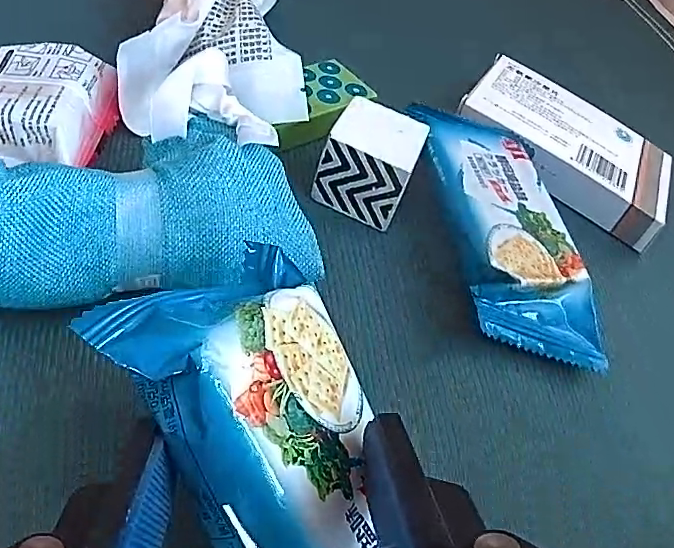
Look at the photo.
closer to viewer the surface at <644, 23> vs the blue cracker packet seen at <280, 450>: The blue cracker packet seen at <280, 450>.
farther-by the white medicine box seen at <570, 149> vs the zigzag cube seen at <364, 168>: 0.047 metres.
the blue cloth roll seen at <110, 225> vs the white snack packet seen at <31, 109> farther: The white snack packet.
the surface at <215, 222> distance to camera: 0.164 metres.
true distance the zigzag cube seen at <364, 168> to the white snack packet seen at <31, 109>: 0.112 metres.
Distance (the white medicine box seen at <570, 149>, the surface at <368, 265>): 0.111 metres.
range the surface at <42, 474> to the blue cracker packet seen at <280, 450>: 0.072 metres.
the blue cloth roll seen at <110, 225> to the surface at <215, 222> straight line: 0.028 metres.
